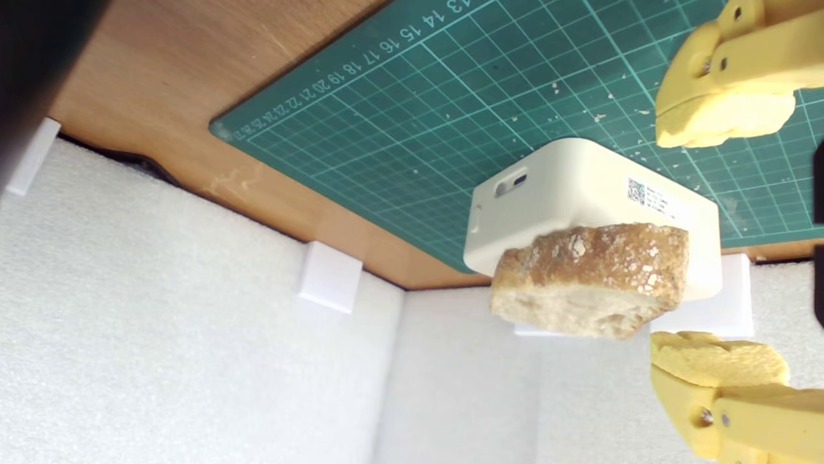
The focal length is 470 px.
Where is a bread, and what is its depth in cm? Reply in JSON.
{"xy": [589, 277], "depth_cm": 23.6}
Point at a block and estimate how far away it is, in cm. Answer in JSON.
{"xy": [579, 186], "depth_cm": 27.0}
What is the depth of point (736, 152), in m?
0.268
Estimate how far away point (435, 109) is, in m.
0.289
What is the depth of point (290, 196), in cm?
45.7
